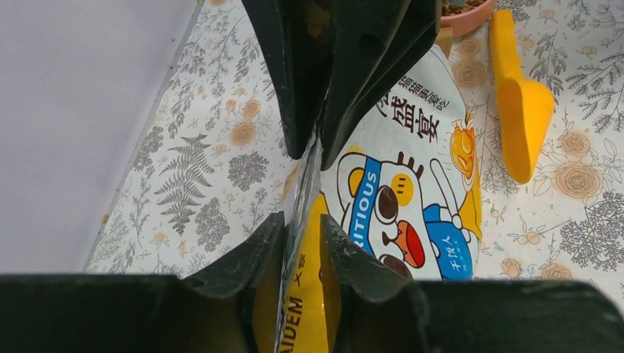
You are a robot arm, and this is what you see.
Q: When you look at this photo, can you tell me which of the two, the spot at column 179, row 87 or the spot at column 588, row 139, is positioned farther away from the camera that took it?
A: The spot at column 179, row 87.
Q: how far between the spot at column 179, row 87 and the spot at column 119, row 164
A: 16.1 centimeters.
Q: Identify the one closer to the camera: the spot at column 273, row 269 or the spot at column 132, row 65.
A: The spot at column 273, row 269.
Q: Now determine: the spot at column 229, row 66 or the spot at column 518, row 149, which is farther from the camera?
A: The spot at column 229, row 66.
